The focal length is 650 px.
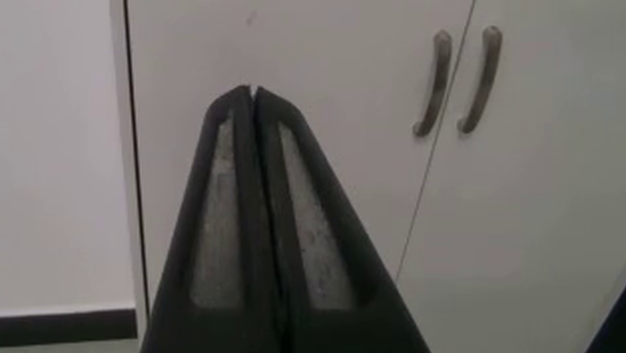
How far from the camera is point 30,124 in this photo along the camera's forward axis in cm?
69.9

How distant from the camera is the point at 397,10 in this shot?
16.81 inches

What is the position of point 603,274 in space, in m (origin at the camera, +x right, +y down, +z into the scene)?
(0.265, 0.089, 0.674)

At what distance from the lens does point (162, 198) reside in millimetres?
472

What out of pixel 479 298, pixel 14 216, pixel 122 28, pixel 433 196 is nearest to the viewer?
pixel 122 28

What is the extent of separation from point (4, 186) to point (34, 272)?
0.158m

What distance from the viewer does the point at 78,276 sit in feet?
2.868

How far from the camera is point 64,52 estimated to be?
65.3 cm

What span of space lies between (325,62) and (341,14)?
0.035 metres

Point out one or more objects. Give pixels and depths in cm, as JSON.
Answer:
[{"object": "handles", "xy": [483, 82], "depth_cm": 47.9}]

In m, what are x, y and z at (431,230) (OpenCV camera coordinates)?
(0.096, 0.044, 0.582)

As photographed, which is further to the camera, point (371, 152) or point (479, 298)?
point (479, 298)

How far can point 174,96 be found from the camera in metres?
0.419

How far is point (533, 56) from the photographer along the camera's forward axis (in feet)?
1.583

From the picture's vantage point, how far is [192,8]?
384mm

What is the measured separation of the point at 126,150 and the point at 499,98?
0.269 metres

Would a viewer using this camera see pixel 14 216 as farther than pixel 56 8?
Yes

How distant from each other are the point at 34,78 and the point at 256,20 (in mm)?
372
